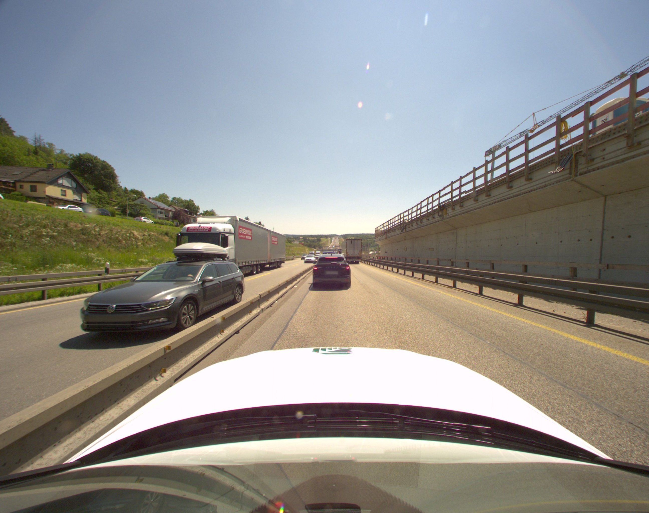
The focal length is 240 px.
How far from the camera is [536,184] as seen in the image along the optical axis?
10041 mm

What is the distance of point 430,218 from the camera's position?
2107 centimetres

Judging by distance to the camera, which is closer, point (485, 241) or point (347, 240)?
point (485, 241)

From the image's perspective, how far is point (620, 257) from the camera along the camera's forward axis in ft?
26.2

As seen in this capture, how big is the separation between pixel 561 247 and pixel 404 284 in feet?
21.3

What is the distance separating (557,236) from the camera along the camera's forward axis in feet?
33.6

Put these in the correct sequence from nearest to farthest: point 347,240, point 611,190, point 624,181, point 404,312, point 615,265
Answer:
point 404,312 → point 615,265 → point 624,181 → point 611,190 → point 347,240

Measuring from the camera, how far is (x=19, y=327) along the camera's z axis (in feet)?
17.6

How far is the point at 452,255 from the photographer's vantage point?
19314 millimetres

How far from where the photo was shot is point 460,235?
18.1m

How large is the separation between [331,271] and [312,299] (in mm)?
2327

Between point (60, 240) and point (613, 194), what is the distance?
125ft

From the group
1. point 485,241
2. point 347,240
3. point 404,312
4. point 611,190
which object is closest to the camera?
point 404,312

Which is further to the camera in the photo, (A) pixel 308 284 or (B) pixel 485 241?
(B) pixel 485 241

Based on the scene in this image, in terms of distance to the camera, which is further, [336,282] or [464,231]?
[464,231]

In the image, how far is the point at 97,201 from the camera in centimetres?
6307

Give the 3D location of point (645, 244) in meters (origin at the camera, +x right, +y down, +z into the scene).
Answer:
(9.60, -0.31, 7.36)

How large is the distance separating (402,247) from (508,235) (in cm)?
1987

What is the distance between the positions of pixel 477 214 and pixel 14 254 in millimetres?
30863

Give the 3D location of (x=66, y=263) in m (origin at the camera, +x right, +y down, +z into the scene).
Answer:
(-20.19, 0.66, 18.65)

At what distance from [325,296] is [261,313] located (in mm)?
3062

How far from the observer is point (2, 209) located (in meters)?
21.4

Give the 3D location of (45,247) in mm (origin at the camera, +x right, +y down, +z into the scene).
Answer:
(-23842, -590, 20432)
